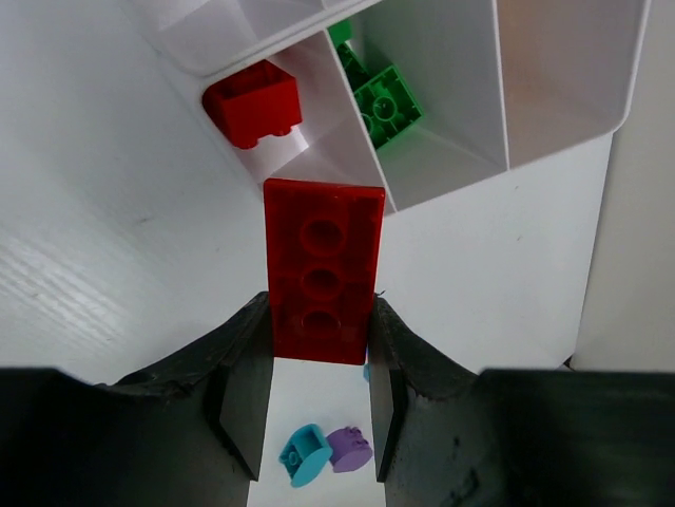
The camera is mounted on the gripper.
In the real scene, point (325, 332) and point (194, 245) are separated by 0.154 metres, point to point.
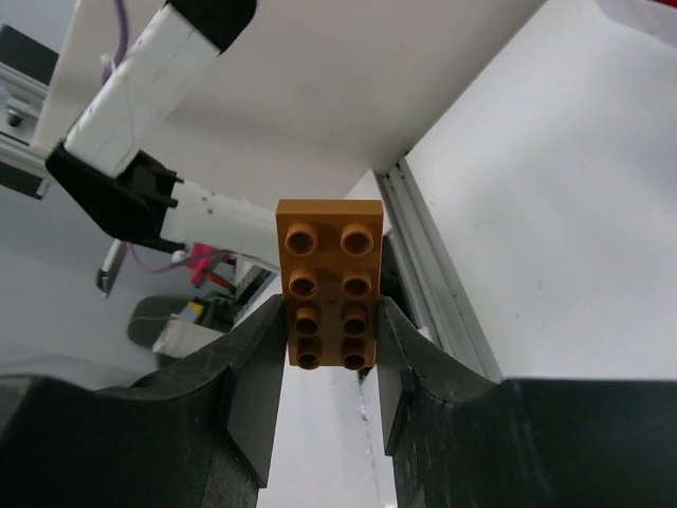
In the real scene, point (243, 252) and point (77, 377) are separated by 2.548 metres, point to point.
